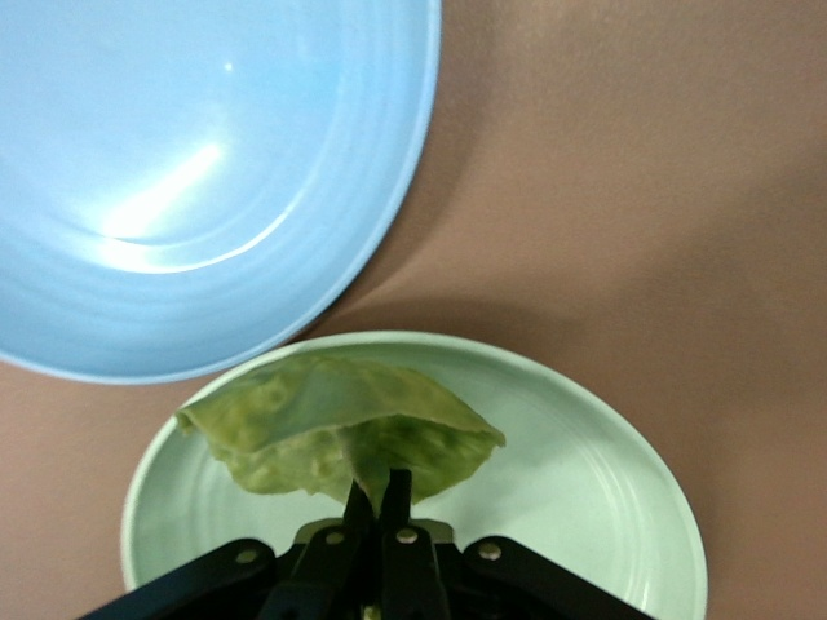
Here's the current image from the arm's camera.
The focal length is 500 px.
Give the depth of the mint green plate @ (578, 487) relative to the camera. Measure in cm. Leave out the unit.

17.5

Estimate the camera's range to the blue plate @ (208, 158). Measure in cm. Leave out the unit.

15.5

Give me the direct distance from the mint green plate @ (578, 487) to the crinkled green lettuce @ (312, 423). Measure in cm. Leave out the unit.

10.1

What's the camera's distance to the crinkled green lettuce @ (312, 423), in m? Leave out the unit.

0.128

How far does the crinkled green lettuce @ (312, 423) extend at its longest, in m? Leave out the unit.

0.090

